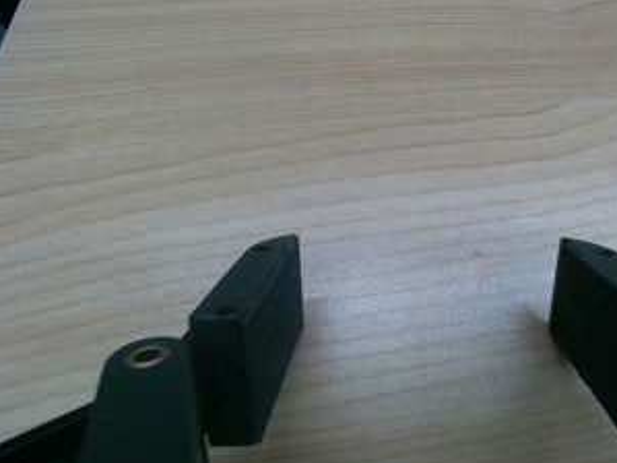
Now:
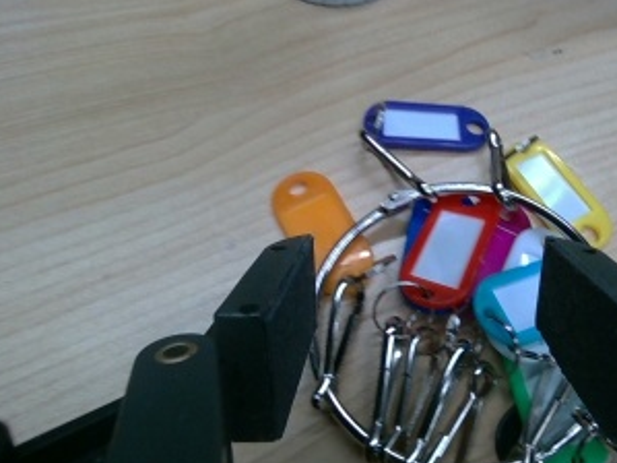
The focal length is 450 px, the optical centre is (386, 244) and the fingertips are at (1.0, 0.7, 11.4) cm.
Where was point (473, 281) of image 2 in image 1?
out of view
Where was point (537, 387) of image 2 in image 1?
out of view
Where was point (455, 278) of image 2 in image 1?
out of view
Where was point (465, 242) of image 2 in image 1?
out of view
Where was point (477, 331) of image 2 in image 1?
out of view
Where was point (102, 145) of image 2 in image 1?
[461, 108]
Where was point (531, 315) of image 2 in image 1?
out of view
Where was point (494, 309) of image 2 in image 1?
out of view
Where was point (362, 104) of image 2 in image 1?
out of view
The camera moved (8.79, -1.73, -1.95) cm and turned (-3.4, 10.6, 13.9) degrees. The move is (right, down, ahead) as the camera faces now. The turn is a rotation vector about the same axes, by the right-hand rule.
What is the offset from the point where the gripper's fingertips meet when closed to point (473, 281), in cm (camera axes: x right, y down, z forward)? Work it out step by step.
Match in image 1: out of view, so can't triangulate
Depth by eye: about 13.5 cm
Right of the camera = (x - centre x) * depth / focal length = (473 - 386) * 13.5 / 450 = 2.6 cm
Down from the camera = (y - centre y) * depth / focal length = (281 - 244) * 13.5 / 450 = 1.1 cm
Offset = (right, down, depth) - fingertips = (2.6, 1.1, 13.5) - (1.0, 0.7, 11.4) = (1.6, 0.4, 2.1) cm
Would the fingertips close on that exact spot? no
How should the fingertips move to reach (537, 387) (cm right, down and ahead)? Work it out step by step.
Match in image 1: out of view, so can't triangulate
Depth by eye: about 12.1 cm
Right of the camera = (x - centre x) * depth / focal length = (537 - 386) * 12.1 / 450 = 4.1 cm
Down from the camera = (y - centre y) * depth / focal length = (387 - 244) * 12.1 / 450 = 3.8 cm
Offset = (right, down, depth) - fingertips = (4.1, 3.8, 12.1) - (1.0, 0.7, 11.4) = (3.1, 3.1, 0.7) cm
Would the fingertips close on that exact spot? no
